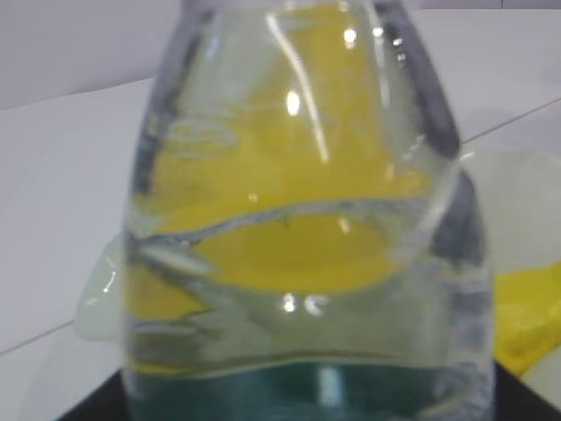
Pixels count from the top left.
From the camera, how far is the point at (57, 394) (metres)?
0.209 m
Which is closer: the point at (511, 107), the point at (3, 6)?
the point at (511, 107)
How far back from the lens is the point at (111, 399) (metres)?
0.085 m
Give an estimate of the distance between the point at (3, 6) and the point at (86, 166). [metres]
0.489 m
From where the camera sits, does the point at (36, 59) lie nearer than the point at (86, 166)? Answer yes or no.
no
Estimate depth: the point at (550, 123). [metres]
0.393 m
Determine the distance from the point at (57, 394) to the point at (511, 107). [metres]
0.379 m
